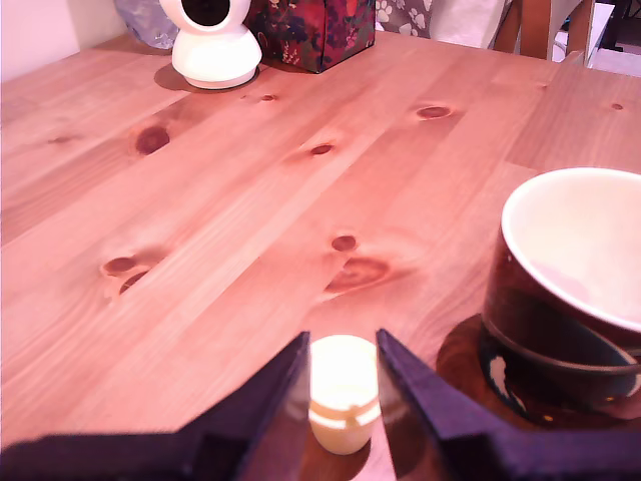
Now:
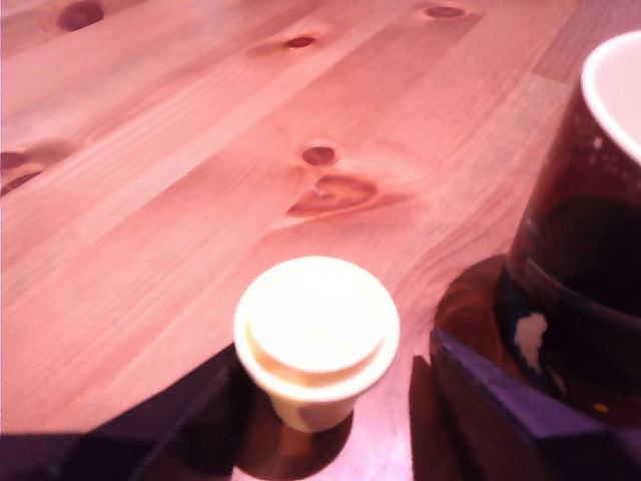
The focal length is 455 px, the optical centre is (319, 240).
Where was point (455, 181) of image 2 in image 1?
[446, 257]
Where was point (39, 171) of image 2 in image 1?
[146, 271]
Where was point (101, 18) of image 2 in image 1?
[168, 141]
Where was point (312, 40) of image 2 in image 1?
[331, 147]
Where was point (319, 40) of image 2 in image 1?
[336, 146]
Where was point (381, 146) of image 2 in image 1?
[389, 232]
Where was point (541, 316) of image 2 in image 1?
[501, 358]
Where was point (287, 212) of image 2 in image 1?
[325, 289]
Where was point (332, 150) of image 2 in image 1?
[353, 238]
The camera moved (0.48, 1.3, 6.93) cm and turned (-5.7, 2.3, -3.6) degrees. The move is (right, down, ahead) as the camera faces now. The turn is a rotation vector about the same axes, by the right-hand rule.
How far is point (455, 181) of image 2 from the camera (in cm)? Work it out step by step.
Same point in image 1: (446, 257)
Lens distortion: small
With the camera's turn undone = (446, 257) rotated by (5.7, -2.3, 3.6) degrees = (427, 219)
Shift in y = 219 - 181 = 38 px
Pixels from centre = 219 - 240 = -21 px
Depth = (focal length * move down - pixels from centre * move ahead) / shift = (455 * 1.3 - (-21) * 6.93) / 38 = (591.5 - (-145.53)) / 38 = 737.03 / 38 = 19.4 cm
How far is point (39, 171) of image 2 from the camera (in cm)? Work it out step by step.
Same point in image 1: (146, 271)
Lens distortion: small
With the camera's turn undone = (146, 271) rotated by (5.7, -2.3, 3.6) degrees = (125, 214)
Shift in x = 125 - 39 = 86 px
Pixels from centre = 125 - 319 = -194 px
Depth = (focal length * move right - pixels from centre * move ahead) / shift = (455 * 0.48 - (-194) * 6.93) / 86 = (218.4 - (-1344.42)) / 86 = 1562.82 / 86 = 18.2 cm
